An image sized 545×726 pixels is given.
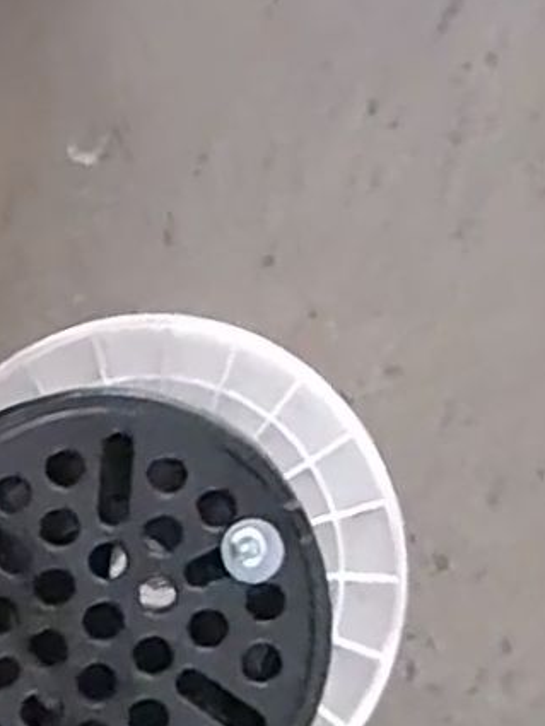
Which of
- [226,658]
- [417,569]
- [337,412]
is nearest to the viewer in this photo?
[226,658]

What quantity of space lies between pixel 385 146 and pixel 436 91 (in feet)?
0.160

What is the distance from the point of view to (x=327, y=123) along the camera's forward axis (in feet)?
2.257

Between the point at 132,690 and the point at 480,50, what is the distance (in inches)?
19.67

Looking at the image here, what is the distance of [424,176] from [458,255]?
0.176 feet

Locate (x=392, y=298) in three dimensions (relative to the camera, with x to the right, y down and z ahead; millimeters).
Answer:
(73, -40, 678)

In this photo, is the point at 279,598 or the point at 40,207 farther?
the point at 40,207

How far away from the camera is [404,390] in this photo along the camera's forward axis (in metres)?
0.665

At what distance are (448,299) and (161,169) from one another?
193 millimetres

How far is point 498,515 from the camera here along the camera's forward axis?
0.653 metres

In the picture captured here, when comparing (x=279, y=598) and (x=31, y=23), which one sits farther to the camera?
(x=31, y=23)

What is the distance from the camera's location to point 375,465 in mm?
445

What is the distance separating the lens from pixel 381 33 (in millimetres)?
703

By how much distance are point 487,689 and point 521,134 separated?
0.334 m

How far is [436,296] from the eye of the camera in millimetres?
680

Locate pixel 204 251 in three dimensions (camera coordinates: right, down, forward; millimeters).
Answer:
(-41, -67, 670)

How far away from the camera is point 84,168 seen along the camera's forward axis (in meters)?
0.677

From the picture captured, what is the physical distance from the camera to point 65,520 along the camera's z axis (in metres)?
0.345

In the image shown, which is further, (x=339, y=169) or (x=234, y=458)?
(x=339, y=169)

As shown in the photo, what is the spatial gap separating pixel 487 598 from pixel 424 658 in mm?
50

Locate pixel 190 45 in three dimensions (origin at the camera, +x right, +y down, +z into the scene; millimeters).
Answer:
(-51, -200, 688)

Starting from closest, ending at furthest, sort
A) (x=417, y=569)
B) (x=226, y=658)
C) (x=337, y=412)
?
(x=226, y=658), (x=337, y=412), (x=417, y=569)

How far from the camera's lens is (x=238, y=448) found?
0.351 m
